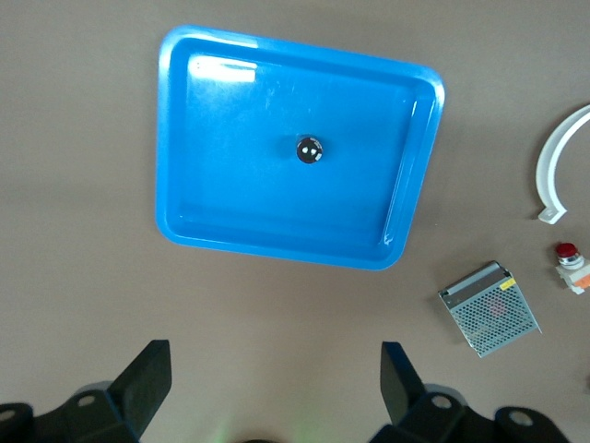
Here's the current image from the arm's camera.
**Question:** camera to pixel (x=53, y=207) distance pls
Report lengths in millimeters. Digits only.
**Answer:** 485

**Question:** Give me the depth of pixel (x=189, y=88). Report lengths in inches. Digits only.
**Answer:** 17.2

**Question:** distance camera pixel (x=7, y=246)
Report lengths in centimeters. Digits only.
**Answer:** 50.3

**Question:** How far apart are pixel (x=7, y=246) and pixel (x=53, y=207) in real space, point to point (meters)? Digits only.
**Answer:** 0.096

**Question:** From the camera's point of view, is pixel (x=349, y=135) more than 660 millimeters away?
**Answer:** No

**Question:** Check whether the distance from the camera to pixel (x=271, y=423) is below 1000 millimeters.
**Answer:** Yes

